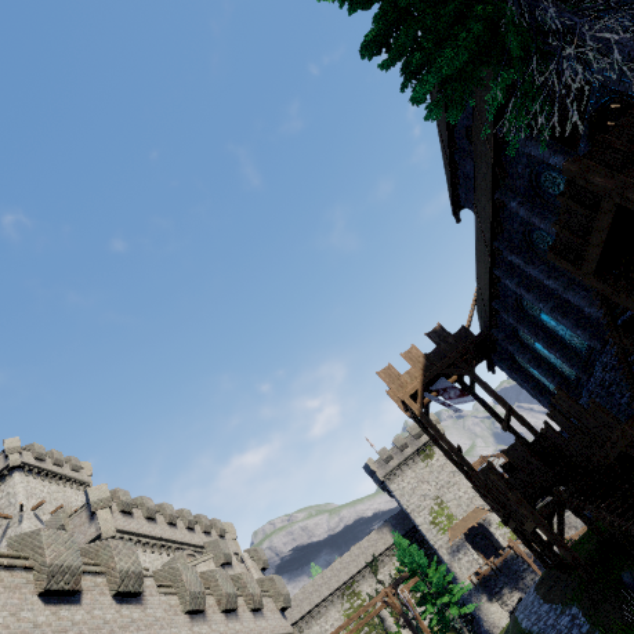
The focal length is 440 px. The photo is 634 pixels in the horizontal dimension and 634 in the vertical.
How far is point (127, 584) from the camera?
1452 centimetres

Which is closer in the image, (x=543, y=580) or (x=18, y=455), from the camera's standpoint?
(x=543, y=580)

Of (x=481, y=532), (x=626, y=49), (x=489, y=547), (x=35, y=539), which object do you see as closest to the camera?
(x=626, y=49)

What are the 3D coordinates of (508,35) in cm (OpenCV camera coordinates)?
(371, -543, 894)

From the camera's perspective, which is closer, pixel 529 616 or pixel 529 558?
pixel 529 616

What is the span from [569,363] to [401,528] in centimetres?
4215

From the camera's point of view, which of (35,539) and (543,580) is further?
(543,580)

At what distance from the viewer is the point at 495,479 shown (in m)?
18.9

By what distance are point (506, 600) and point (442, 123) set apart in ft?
159

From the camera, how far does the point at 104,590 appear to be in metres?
13.9

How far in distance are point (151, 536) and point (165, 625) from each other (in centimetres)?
2000

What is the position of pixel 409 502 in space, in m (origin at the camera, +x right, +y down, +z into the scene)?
(11.53, 23.30, 54.59)

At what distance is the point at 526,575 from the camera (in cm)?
4698

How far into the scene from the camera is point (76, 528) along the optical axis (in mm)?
29903

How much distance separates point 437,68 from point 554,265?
1199cm

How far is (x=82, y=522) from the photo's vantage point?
30.0 meters

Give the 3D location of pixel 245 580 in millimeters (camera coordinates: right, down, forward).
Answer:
(-3762, 13832, 22379)

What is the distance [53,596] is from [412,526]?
50.9 meters

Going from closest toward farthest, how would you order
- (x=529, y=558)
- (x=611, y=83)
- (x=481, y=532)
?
(x=611, y=83)
(x=529, y=558)
(x=481, y=532)

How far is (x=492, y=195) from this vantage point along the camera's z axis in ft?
59.0

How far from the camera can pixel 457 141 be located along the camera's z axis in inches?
942

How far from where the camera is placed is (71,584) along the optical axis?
12445mm

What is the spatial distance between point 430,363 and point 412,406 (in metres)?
2.95
